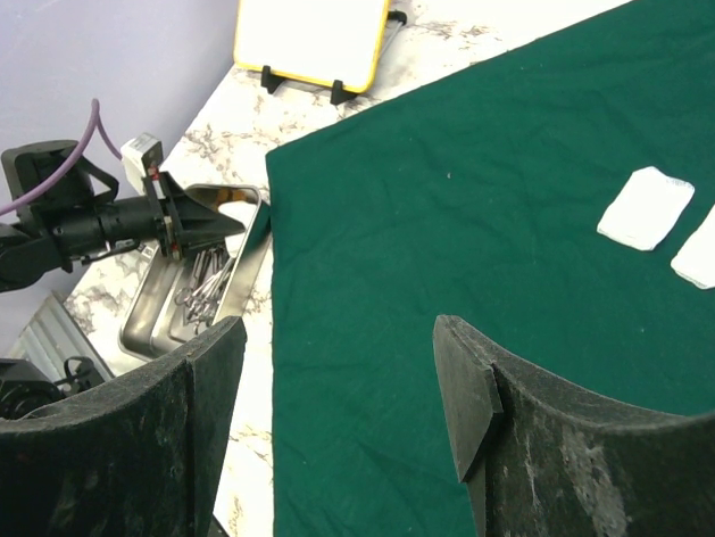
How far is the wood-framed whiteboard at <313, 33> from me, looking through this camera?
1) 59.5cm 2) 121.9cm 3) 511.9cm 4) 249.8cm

1)

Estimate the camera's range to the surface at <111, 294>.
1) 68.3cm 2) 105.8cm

1)

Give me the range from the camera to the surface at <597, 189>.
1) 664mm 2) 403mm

2)

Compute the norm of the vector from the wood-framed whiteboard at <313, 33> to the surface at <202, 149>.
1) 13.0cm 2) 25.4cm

2)

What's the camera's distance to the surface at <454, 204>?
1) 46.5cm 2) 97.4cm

1)

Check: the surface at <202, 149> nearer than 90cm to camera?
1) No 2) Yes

2)

